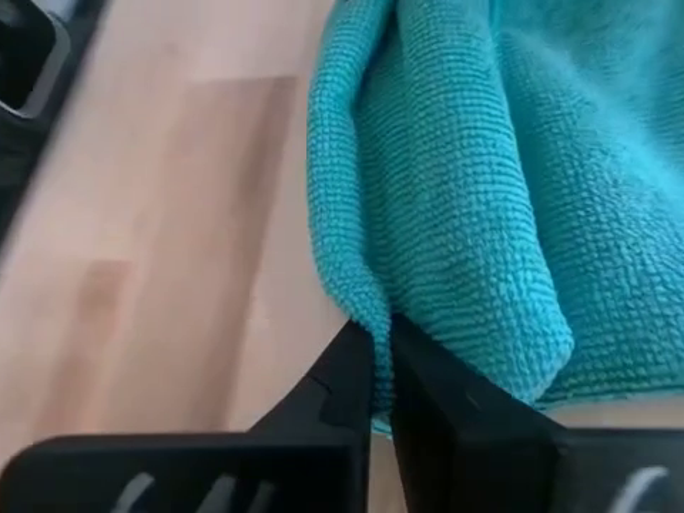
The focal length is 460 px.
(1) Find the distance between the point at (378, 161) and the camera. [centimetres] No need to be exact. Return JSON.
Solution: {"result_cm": 12}
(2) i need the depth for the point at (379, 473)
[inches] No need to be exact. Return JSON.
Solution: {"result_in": 4}
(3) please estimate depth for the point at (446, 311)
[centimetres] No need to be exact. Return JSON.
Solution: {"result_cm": 10}
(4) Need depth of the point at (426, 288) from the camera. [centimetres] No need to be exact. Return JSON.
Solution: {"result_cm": 10}
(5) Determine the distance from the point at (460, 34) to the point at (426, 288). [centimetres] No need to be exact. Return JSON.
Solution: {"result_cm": 6}
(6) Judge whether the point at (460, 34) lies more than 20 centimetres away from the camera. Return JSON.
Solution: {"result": false}
